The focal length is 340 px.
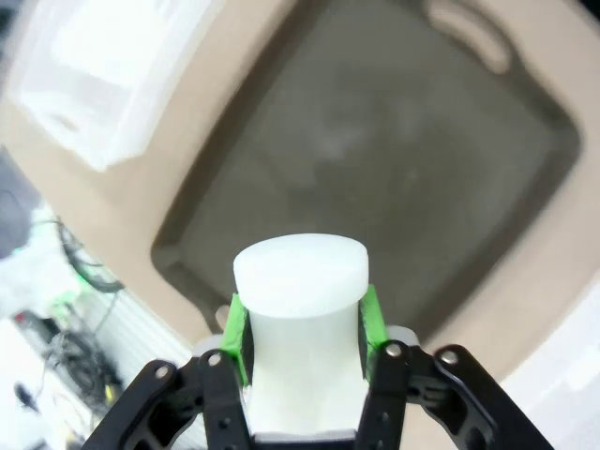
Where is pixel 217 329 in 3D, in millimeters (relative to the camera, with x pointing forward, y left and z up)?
(359, 93, -106)

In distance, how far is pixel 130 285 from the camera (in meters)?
0.416

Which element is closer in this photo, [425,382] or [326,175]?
[425,382]

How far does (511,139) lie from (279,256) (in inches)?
9.92

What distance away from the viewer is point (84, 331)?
0.659 m

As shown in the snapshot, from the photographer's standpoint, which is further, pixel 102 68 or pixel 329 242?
pixel 102 68

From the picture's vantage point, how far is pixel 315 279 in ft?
0.390

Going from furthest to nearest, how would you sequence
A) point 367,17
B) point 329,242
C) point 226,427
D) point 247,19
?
1. point 247,19
2. point 367,17
3. point 329,242
4. point 226,427

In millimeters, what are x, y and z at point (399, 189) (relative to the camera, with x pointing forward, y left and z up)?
(299, -89, 39)

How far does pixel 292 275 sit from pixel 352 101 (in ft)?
0.716

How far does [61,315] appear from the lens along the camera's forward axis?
61.3 cm

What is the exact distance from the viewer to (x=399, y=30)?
0.257 metres

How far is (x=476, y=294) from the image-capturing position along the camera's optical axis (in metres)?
0.309

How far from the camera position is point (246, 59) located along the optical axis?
0.299m

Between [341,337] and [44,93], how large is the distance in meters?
0.488

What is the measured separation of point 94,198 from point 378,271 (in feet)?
1.200

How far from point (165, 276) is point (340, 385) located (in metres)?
0.287

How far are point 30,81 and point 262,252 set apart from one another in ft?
1.628

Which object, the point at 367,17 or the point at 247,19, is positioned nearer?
the point at 367,17

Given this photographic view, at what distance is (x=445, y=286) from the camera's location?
1.022 feet

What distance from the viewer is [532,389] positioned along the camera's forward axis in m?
0.313

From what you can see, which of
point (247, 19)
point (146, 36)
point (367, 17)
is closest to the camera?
point (367, 17)

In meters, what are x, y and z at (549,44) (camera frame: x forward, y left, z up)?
(0.224, -0.236, 0.179)
